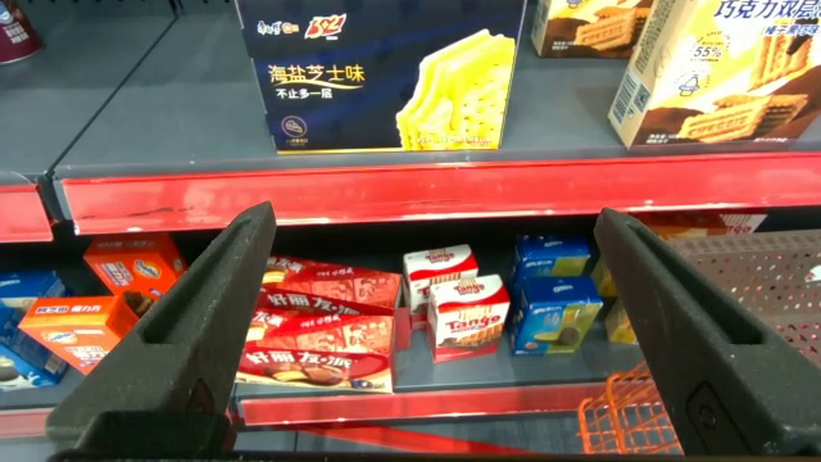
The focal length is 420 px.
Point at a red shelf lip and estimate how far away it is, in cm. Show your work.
Location: (517, 188)
Edges: (441, 163), (443, 218)
Size in pixels = √((443 - 441)² + (218 - 163)²) = 55 px
True size ≈ 4.5 cm
Distance = focal length · true size / size in pixels = 420 · 4.5 / 55 = 34.4 cm
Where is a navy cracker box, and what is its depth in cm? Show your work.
Location: (386, 71)
Edges: (258, 77), (511, 77)
Size in pixels = 511 - 258 = 253 px
True size ≈ 16.5 cm
Distance = focal length · true size / size in pixels = 420 · 16.5 / 253 = 27.4 cm
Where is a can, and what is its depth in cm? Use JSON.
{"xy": [21, 44], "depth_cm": 41.1}
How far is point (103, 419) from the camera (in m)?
0.06
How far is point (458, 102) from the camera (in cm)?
29.0
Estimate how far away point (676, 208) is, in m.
0.35
